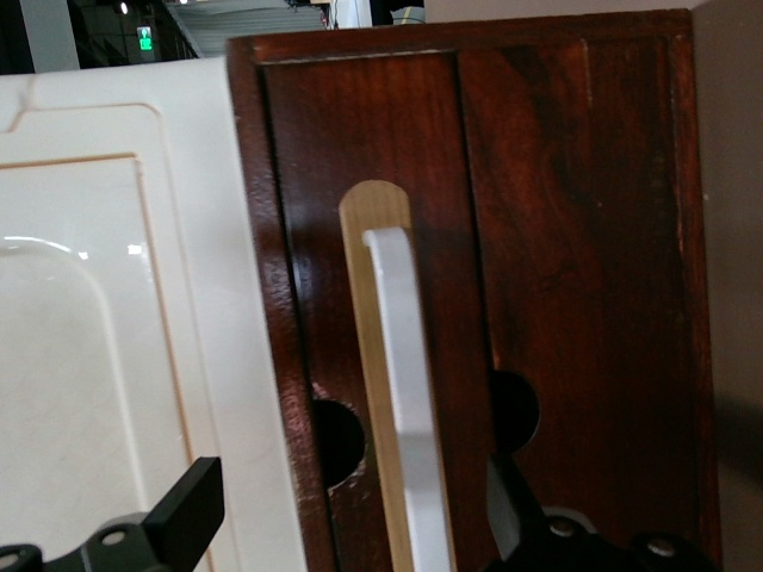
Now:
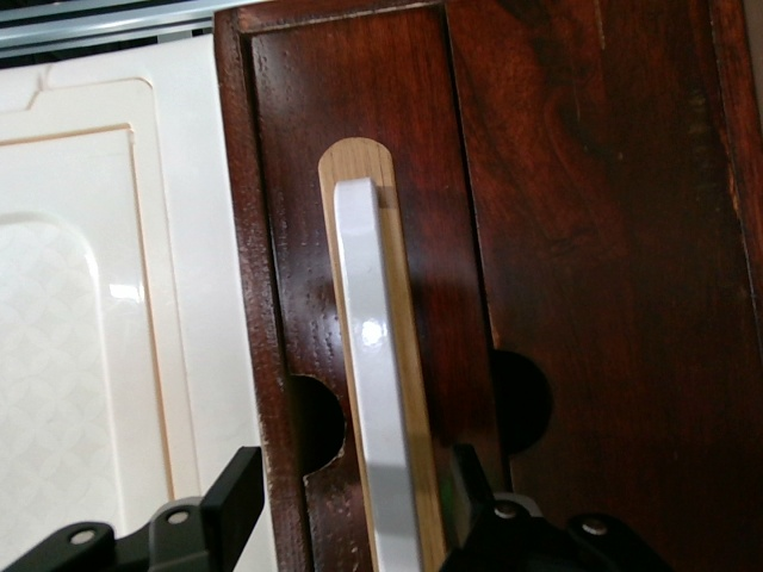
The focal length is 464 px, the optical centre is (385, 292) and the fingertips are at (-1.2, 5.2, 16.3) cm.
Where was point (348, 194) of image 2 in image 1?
[386, 245]
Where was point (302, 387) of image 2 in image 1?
[325, 411]
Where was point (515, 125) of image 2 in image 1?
[516, 174]
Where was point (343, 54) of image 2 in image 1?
[361, 94]
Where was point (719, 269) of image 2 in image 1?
[666, 299]
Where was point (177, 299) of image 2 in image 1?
[198, 334]
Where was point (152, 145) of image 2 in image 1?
[162, 178]
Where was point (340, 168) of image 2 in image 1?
[362, 210]
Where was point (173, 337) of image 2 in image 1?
[196, 372]
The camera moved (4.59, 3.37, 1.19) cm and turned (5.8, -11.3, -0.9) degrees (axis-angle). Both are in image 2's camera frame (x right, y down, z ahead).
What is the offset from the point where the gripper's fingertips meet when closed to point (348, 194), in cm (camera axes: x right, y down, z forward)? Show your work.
Match in image 1: (386, 245)
Lens distortion: small
Corrected for the turn = (386, 245) rotated by (-5.8, 11.3, 0.9) degrees = (479, 293)
Disparity in x = 479 - 348 = 131 px
Pixels from centre = 479 - 385 = 94 px
Depth = (focal length * move right - pixels from centre * move ahead) / disparity = (464 * 4.59 - 94 * 1.19) / 131 = (2129.76 - 111.86) / 131 = 2017.9 / 131 = 15.4 cm
Right of the camera = (x - centre x) * depth / focal length = (348 - 385) * 15.4 / 464 = -1.2 cm
Down from the camera = (y - centre y) * depth / focal length = (194 - 292) * 15.4 / 464 = -3.3 cm
Offset = (right, down, depth) - fingertips = (-1.2, -3.3, 15.4) - (-1.2, 5.2, 16.3) = (0.0, -8.5, -0.9) cm
If I closed now, would that point be between the fingertips? no
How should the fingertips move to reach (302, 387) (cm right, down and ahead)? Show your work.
Match in image 1: (325, 411)
Lens distortion: small
Corrected for the turn = (325, 411) rotated by (-5.8, 11.3, 0.9) degrees = (414, 461)
Disparity in x = 414 - 302 = 112 px
Pixels from centre = 414 - 385 = 29 px
Depth = (focal length * move right - pixels from centre * move ahead) / disparity = (464 * 4.59 - 29 * 1.19) / 112 = (2129.76 - 34.51) / 112 = 2095.25 / 112 = 18.7 cm
Right of the camera = (x - centre x) * depth / focal length = (302 - 385) * 18.7 / 464 = -3.3 cm
Down from the camera = (y - centre y) * depth / focal length = (387 - 292) * 18.7 / 464 = 3.8 cm
Offset = (right, down, depth) - fingertips = (-3.3, 3.8, 18.7) - (-1.2, 5.2, 16.3) = (-2.1, -1.4, 2.4) cm
If I closed now, would that point be between the fingertips? no
